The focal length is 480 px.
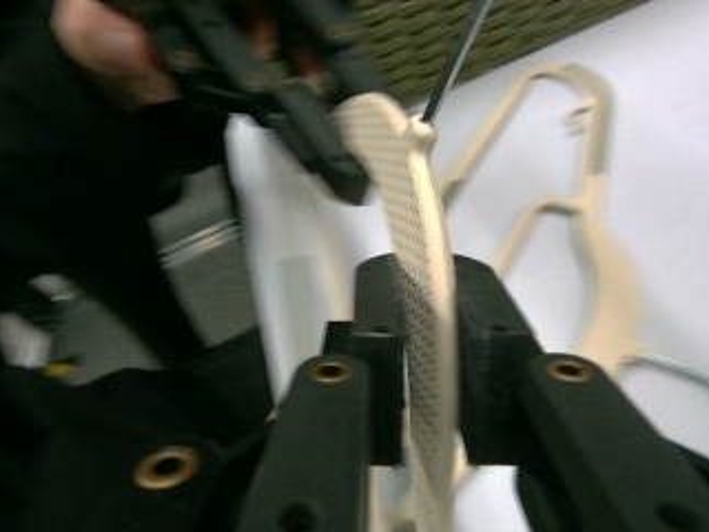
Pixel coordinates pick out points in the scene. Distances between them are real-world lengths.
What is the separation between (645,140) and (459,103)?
13.2 centimetres

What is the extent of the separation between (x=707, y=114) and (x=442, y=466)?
0.934 feet

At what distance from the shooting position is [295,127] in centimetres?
14.7

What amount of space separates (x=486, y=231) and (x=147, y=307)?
1.244 feet

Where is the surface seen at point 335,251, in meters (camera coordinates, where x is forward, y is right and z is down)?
(0.294, -0.011, -0.009)

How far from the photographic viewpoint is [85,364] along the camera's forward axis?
139.4cm

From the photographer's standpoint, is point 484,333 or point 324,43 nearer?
point 484,333

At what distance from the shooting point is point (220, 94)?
0.153 metres

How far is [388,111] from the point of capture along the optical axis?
114mm

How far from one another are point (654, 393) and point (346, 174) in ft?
0.485

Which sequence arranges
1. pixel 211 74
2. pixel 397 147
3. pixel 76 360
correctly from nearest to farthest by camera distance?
pixel 397 147 → pixel 211 74 → pixel 76 360

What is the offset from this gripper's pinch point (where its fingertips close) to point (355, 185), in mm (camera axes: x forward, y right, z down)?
(36, -14, -31)

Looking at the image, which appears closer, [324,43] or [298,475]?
[298,475]

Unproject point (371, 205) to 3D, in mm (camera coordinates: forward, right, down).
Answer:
(310, 11, -39)

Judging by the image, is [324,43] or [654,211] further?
[654,211]

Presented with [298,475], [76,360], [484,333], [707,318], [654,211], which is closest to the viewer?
[298,475]

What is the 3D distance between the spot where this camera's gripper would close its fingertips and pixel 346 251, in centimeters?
18.1

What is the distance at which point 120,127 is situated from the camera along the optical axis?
251 millimetres

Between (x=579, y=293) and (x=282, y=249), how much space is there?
0.178 meters

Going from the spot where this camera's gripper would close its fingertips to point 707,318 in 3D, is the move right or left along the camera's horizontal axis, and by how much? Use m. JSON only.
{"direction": "right", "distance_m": 0.134}

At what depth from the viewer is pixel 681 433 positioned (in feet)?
0.558

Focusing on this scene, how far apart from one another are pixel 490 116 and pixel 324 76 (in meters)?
0.194

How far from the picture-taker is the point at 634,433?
5.7cm

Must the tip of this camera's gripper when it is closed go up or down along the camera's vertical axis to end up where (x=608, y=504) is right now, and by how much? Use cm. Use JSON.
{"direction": "down", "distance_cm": 1.8}

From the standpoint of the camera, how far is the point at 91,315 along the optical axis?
151.9cm

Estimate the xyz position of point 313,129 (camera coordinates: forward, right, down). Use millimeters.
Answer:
(143, -12, -40)

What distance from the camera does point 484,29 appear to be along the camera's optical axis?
0.340m
